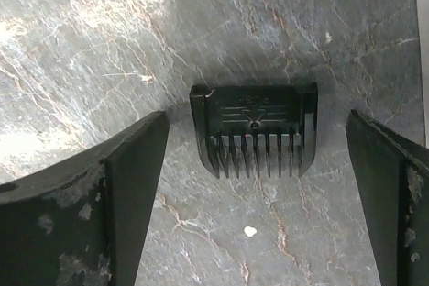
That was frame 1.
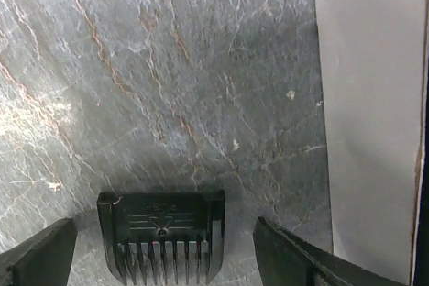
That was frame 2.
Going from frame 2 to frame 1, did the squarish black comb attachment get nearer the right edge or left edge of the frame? right edge
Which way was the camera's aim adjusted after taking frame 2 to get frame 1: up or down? down
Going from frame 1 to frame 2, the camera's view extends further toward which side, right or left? right
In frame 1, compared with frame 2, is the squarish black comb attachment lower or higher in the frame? higher
